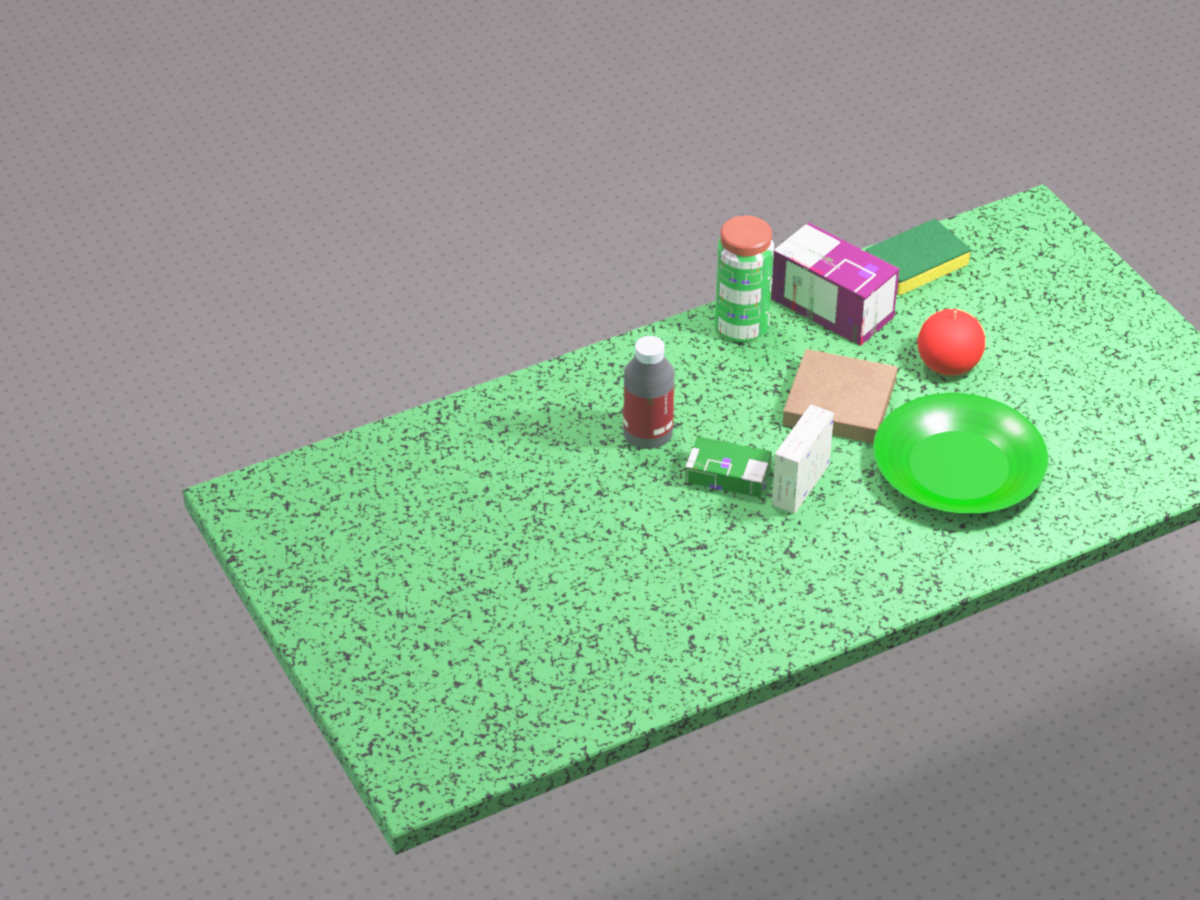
Input: Please estimate how far the spot at (x=726, y=453) lies from the sponge seen at (x=922, y=254). Answer in metres. Tell me briefly.
Output: They're about 0.41 metres apart.
Input: I need to know if the box seen at (x=728, y=466) is closer than 5 metres to the camera.
Output: Yes
Input: what depth is the plate seen at (x=961, y=452) at
Answer in metres. Tell me briefly.
Output: The camera is 2.95 metres from the plate seen at (x=961, y=452).
Input: Judging from the image, how far is the box seen at (x=728, y=466) from the plate seen at (x=961, y=452)? Answer in metres. Tell me briefly.
Output: About 0.26 metres, straight-line.
Input: Check whether the spot at (x=754, y=54) lies at a greater depth than the sponge seen at (x=922, y=254).
Output: Yes
